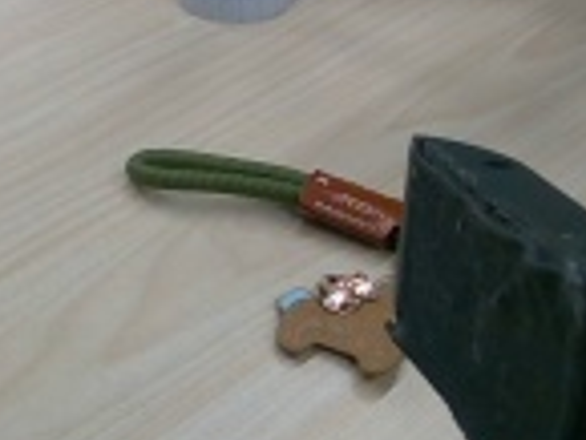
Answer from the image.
Q: Roughly how far is the surface at (482, 46) from the brown charm at (341, 328) in the actual scene (millimetres)?
A: That's roughly 189 mm.
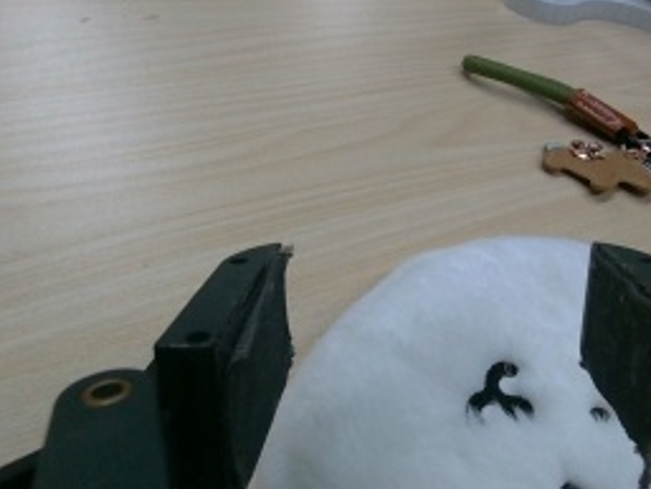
Q: Roughly how far is the surface at (523, 117) from the plush at (426, 383) in the actual scene (millimetres)?
A: That's roughly 200 mm.
